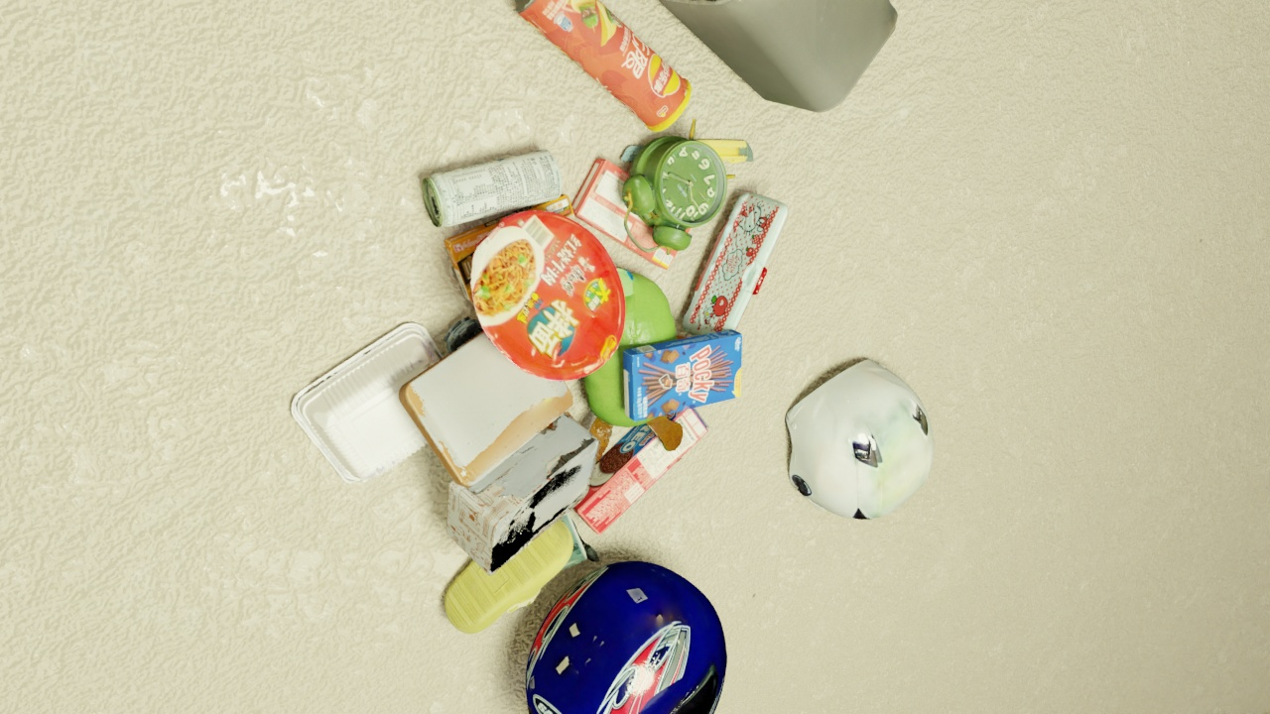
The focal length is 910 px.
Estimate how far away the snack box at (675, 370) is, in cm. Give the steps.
Opposite edges: (623, 386), (741, 365)
Actual span ≈ 14.6 cm
Apparent span = √((741 - 623)² + (386 - 365)²) = 120 px
Distance from the camera = focal length × actual span / apparent span = 910 × 14.6 / 120 = 110.7 cm
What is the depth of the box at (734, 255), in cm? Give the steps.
Opposite edges: (767, 197), (703, 334)
Actual span ≈ 19.6 cm
Apparent span = √((767 - 703)² + (334 - 197)²) = 151 px
Distance from the camera = focal length × actual span / apparent span = 910 × 19.6 / 151 = 118.1 cm
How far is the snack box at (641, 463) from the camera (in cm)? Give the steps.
Opposite edges: (579, 516), (692, 408)
Actual span ≈ 21.0 cm
Apparent span = √((692 - 579)² + (516 - 408)²) = 156 px
Distance from the camera = focal length × actual span / apparent span = 910 × 21.0 / 156 = 122.5 cm
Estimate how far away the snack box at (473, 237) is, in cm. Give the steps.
Opposite edges: (459, 282), (563, 194)
Actual span ≈ 15.9 cm
Apparent span = √((563 - 459)² + (282 - 194)²) = 136 px
Distance from the camera = focal length × actual span / apparent span = 910 × 15.9 / 136 = 106.4 cm
